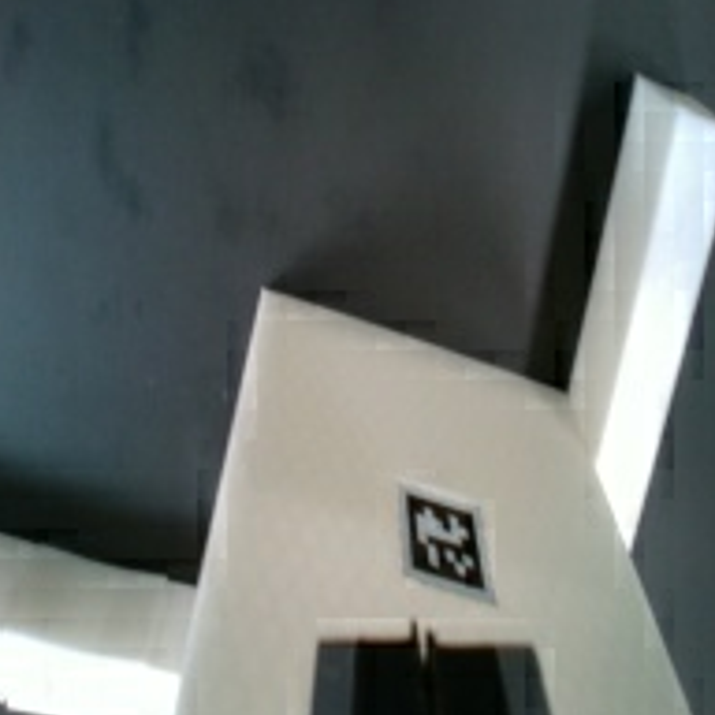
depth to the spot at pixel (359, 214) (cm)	21.1
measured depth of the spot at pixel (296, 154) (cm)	20.6
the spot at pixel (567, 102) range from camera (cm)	20.1
